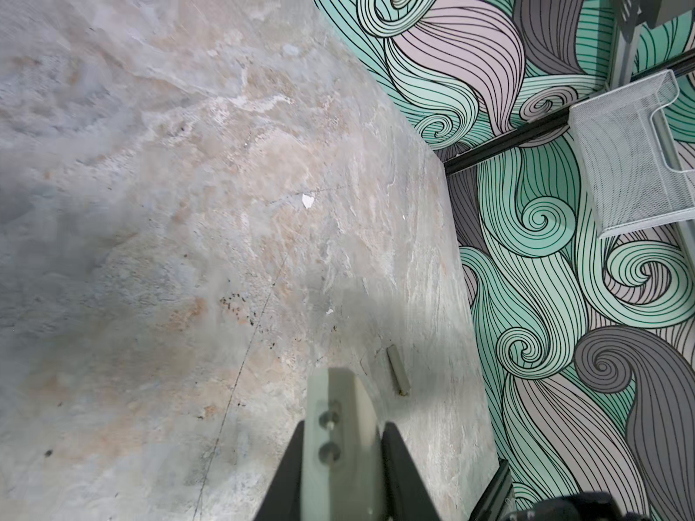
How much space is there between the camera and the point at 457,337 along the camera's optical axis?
60.0 centimetres

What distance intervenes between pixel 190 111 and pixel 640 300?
83.4 cm

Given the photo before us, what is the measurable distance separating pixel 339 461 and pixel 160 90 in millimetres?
251

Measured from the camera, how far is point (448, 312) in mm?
593

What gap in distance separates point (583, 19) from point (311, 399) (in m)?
0.766

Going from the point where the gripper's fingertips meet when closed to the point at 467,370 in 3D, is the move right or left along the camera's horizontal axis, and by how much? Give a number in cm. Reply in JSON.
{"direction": "right", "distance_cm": 24.8}

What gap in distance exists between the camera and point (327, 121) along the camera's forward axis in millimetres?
387

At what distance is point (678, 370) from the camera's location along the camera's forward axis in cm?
55.9

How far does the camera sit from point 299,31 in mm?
381

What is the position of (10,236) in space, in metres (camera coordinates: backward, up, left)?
(-0.134, 0.011, 0.158)

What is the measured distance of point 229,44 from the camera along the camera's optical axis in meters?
0.276

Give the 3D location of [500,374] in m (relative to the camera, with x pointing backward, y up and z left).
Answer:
(-0.728, -0.267, -0.380)

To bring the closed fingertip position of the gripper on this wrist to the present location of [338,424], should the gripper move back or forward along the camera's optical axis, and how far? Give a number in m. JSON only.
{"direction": "back", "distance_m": 0.019}

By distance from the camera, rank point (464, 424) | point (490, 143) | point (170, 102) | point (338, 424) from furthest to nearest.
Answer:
point (490, 143) > point (464, 424) > point (170, 102) > point (338, 424)

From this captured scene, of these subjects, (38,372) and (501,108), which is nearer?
(38,372)

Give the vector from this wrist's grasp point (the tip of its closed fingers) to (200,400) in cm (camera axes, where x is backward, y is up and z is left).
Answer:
(-8.9, -3.0, 9.1)

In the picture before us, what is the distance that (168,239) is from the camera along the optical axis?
0.190 metres

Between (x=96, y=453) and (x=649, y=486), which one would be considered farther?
(x=649, y=486)

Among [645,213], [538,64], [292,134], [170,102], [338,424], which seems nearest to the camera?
[338,424]

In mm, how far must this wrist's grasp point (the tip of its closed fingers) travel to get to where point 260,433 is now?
146

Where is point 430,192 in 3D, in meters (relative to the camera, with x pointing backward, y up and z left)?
(-0.677, 0.144, -0.188)

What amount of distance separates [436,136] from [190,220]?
28.38 inches

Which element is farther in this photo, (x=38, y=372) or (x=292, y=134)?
(x=292, y=134)

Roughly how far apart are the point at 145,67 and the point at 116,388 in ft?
0.651

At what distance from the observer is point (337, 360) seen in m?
0.293

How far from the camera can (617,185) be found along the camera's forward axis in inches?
23.55

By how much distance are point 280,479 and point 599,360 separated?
803 millimetres
